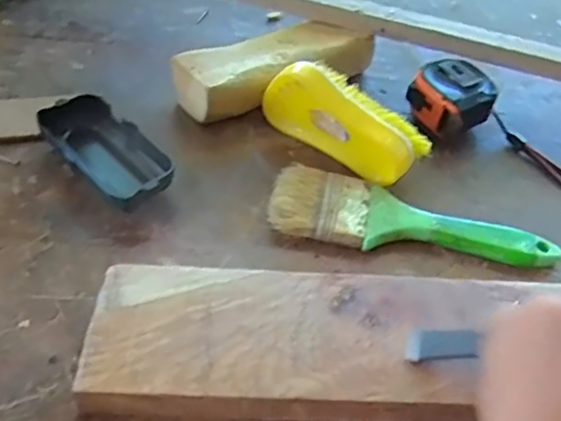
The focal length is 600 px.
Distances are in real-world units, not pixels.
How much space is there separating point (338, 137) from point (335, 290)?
5.51 inches

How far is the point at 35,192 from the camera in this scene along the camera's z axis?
1.339 feet

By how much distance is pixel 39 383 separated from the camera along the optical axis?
1.053ft

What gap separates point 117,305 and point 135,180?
0.394 ft

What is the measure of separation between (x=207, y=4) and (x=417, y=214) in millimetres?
316

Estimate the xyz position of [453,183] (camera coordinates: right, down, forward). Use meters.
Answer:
(0.132, -0.021, 0.458)

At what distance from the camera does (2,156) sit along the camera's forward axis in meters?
0.427

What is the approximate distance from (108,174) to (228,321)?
0.160 meters

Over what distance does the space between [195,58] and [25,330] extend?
0.232m

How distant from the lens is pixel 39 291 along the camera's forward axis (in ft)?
1.174

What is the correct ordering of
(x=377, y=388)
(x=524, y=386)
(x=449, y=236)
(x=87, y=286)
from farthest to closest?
1. (x=449, y=236)
2. (x=87, y=286)
3. (x=377, y=388)
4. (x=524, y=386)

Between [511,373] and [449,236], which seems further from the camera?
[449,236]

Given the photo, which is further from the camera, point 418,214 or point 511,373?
point 418,214

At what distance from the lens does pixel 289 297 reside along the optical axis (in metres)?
0.341

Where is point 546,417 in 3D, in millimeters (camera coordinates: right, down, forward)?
(116, 90, 260)

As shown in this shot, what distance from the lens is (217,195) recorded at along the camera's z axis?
0.426m

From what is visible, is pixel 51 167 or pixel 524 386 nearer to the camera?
pixel 524 386

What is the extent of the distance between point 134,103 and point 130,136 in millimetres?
56

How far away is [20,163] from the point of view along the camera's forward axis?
426 millimetres

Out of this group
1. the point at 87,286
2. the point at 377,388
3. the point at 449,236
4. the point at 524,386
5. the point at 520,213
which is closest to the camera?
the point at 524,386

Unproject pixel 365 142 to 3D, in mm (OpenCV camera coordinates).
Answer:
(61, -49, 432)

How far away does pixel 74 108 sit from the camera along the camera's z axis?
43.7 centimetres

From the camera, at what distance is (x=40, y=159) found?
42.7 centimetres
